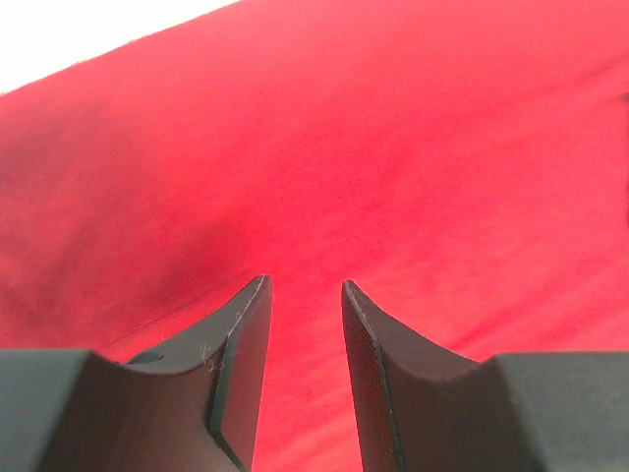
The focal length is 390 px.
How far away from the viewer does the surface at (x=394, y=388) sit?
0.051 metres
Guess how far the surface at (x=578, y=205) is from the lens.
0.256 metres
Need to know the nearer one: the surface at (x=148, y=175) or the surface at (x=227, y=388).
the surface at (x=227, y=388)
